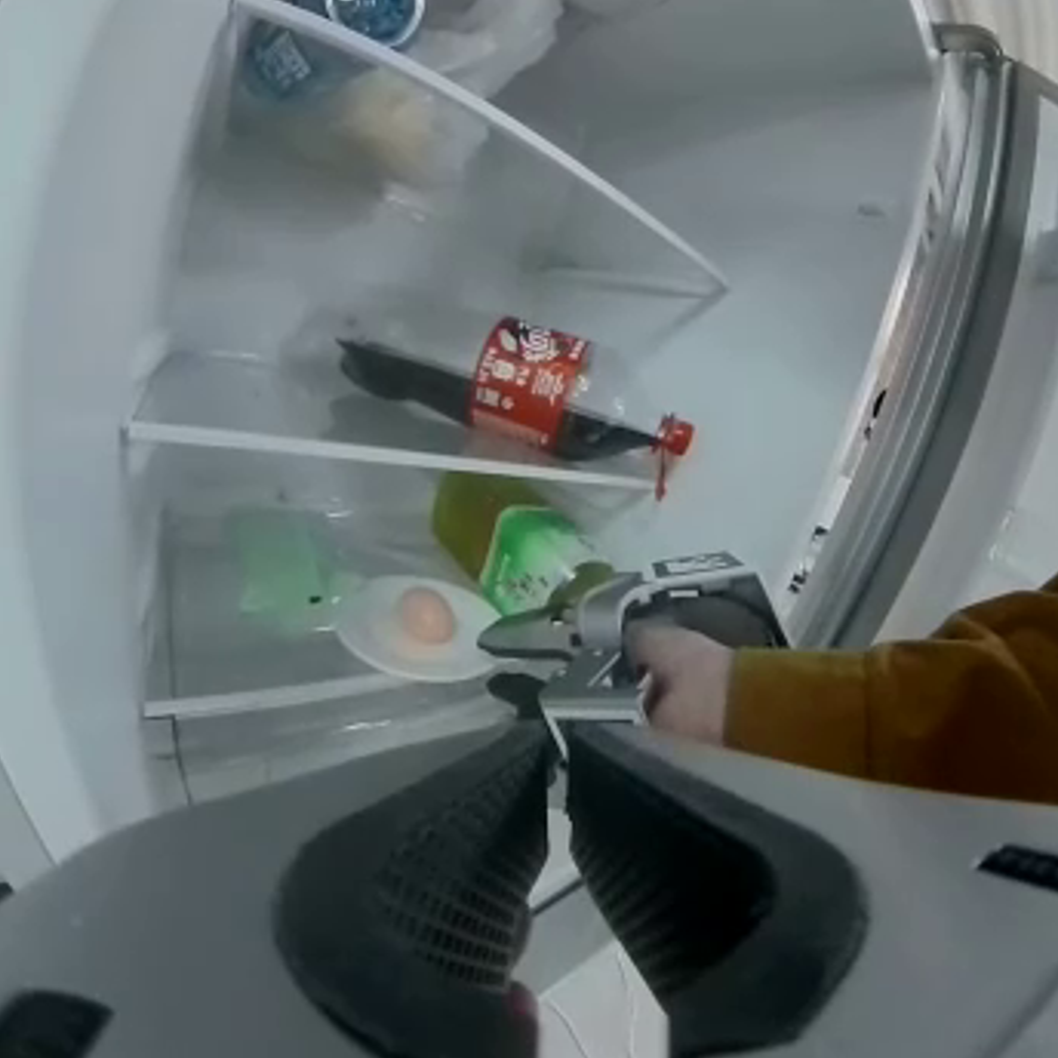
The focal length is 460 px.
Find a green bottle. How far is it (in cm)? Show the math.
Location: (502, 533)
Opposite edges: (474, 580), (550, 504)
Span in pixels = √((550 − 474)² + (580 − 504)²) = 107 px
Real span ≈ 11.3 cm
Depth = focal length × real span / span in pixels = 460 × 11.3 / 107 = 48.6 cm
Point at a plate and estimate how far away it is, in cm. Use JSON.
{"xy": [367, 616], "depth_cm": 36.5}
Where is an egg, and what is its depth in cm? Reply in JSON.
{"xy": [429, 622], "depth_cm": 36.5}
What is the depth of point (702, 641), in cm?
22.2
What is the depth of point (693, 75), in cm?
36.0
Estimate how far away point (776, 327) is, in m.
0.365
